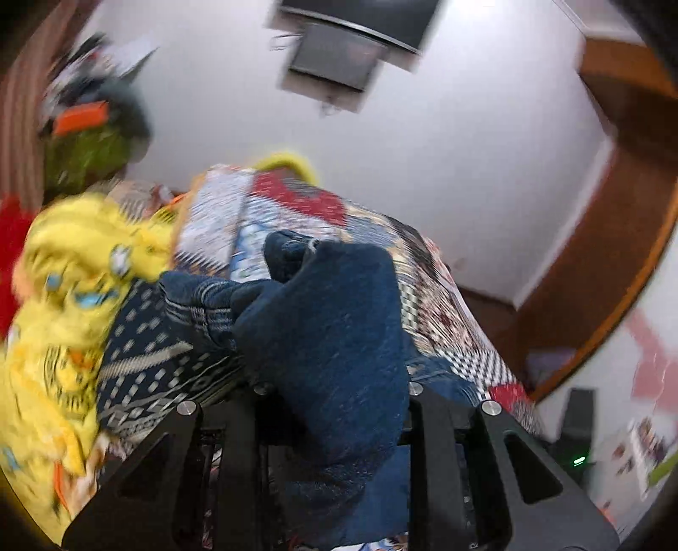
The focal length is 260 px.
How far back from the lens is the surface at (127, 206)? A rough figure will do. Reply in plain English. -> Seen from the camera, the surface at (127, 206) lies at a depth of 55 centimeters.
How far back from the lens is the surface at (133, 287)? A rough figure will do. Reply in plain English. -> Seen from the camera, the surface at (133, 287) lies at a depth of 28 centimeters.
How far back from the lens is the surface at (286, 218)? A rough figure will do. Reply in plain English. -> Seen from the camera, the surface at (286, 218) lies at a depth of 51 centimeters.
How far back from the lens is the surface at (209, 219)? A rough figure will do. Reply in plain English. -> Seen from the camera, the surface at (209, 219) lies at a depth of 41 centimeters.
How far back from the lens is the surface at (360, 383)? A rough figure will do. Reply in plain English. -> Seen from the camera, the surface at (360, 383) lies at a depth of 7 centimeters.
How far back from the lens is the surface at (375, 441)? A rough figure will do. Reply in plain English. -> Seen from the camera, the surface at (375, 441) lies at a depth of 6 centimeters.
